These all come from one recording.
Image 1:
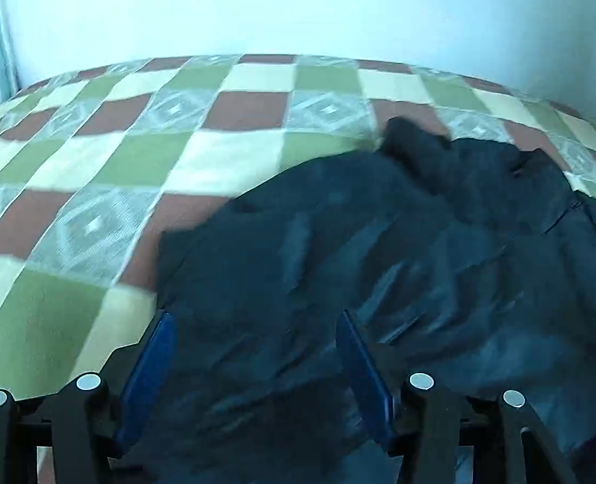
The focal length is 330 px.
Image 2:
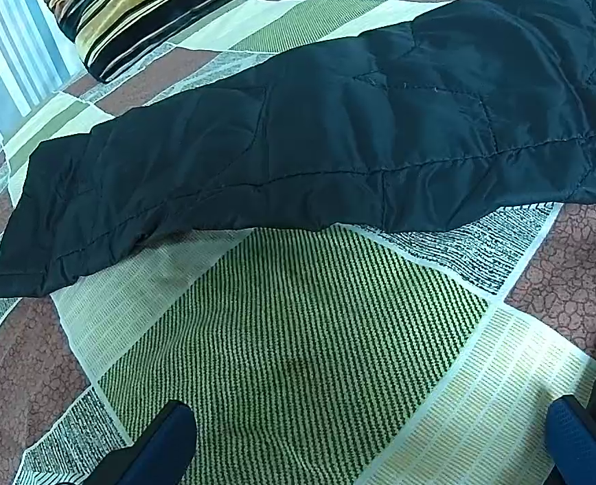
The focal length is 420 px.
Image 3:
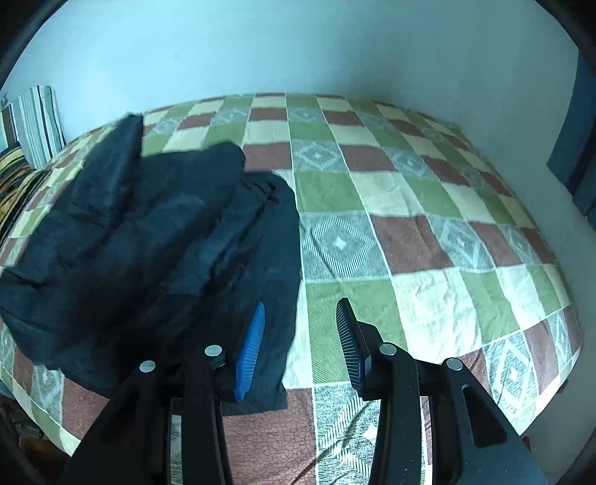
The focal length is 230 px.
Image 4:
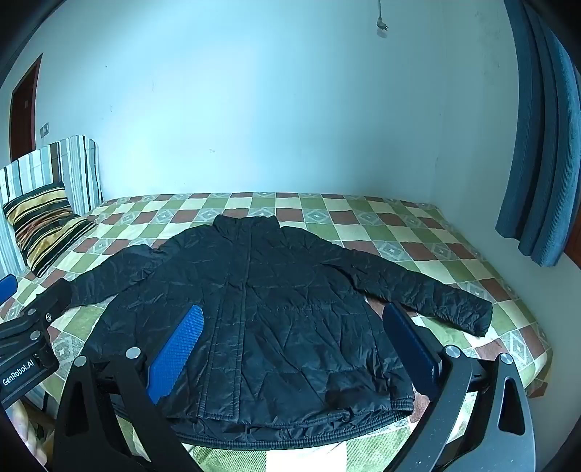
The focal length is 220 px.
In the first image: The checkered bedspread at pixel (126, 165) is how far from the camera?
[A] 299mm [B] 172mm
A
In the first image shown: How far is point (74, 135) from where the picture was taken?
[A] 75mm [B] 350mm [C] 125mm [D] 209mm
B
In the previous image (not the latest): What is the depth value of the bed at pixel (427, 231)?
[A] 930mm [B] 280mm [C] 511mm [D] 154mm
B
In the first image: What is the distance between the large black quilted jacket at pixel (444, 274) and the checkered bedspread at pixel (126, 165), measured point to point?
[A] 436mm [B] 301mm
B
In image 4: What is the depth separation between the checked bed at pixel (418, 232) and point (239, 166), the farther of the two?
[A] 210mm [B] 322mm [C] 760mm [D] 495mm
A
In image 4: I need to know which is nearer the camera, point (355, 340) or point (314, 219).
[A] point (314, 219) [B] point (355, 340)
B
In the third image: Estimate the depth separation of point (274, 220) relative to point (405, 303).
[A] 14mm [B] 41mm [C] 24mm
B
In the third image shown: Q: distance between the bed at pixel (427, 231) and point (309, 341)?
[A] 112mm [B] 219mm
B
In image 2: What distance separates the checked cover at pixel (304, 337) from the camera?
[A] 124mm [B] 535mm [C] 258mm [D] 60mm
A
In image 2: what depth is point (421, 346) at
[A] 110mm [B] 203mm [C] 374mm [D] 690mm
A
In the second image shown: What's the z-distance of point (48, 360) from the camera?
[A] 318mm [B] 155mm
B
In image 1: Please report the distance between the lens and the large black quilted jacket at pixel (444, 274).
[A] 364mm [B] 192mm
B
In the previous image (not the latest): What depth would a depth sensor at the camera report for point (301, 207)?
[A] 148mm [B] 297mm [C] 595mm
B
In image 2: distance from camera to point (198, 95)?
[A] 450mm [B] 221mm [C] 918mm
B
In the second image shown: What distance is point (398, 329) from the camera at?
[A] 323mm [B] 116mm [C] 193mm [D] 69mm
B
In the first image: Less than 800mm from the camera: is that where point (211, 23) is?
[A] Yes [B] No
A
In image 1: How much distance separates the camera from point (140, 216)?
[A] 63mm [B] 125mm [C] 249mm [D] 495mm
C
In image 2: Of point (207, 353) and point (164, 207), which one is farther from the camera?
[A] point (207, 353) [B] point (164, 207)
B
